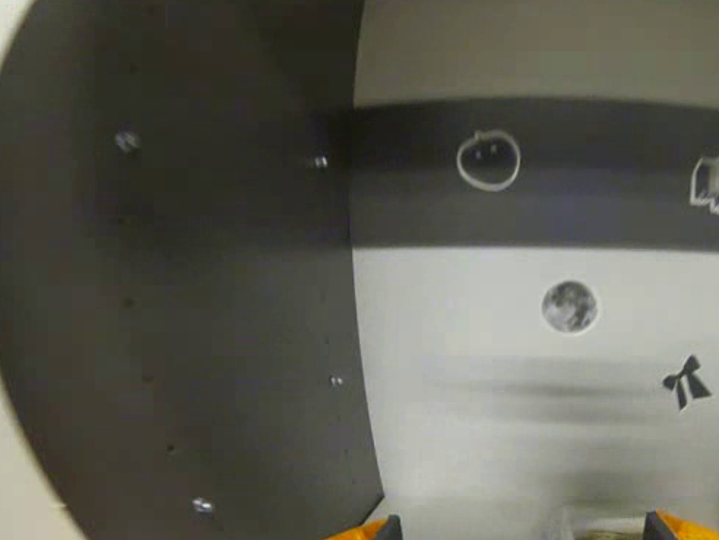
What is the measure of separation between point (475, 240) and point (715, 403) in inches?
6.27

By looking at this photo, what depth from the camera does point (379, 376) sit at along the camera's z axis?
242 mm

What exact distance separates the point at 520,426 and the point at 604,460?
0.053 m

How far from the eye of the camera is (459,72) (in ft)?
0.691

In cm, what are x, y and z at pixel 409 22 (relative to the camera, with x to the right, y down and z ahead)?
(1.3, -14.7, 21.7)

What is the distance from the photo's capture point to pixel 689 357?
0.182 meters

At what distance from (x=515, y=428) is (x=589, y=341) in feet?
0.218

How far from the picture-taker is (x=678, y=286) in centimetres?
18.1

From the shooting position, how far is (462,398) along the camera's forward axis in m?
0.228

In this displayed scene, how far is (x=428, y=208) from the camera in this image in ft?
0.722

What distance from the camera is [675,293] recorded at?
7.15 inches

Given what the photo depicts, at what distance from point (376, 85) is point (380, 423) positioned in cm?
20.2

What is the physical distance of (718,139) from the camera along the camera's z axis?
0.544 ft

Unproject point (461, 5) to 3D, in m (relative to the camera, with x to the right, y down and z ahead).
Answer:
(0.037, -0.159, 0.208)

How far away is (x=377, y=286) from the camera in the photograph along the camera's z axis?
235 mm

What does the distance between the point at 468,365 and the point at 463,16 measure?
205 mm

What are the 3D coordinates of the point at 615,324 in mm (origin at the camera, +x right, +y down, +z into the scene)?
(120, 28, 194)

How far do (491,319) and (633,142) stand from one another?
0.119 meters
